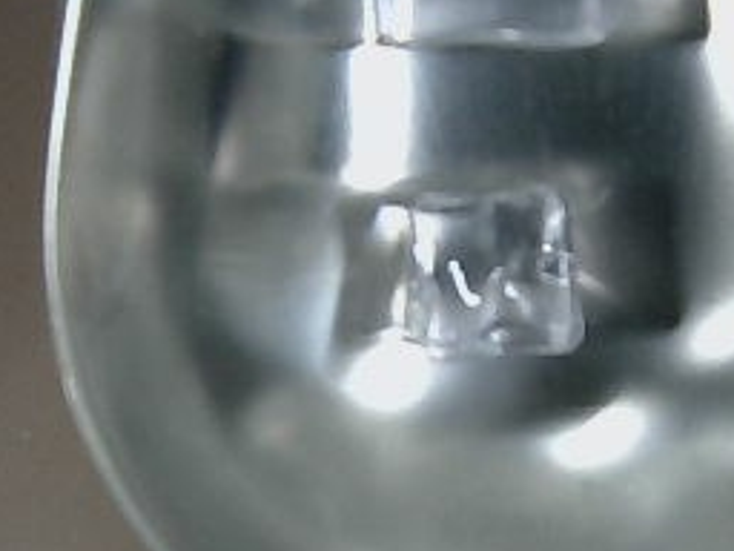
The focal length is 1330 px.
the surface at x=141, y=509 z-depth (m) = 0.134
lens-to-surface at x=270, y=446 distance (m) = 0.143
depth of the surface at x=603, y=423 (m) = 0.143
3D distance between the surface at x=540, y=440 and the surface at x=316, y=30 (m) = 0.052
